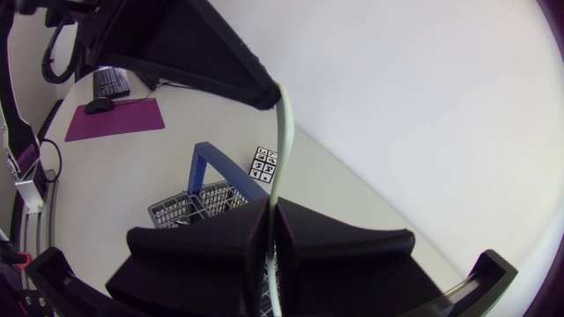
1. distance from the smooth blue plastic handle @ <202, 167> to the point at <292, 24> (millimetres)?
~875 millimetres
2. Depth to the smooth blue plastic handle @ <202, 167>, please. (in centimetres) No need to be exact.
~23 centimetres
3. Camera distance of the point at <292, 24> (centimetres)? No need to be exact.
~83 centimetres
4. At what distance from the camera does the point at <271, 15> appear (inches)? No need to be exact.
~36 inches
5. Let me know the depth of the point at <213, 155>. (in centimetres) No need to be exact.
~20 centimetres
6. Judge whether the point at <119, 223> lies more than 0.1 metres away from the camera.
yes
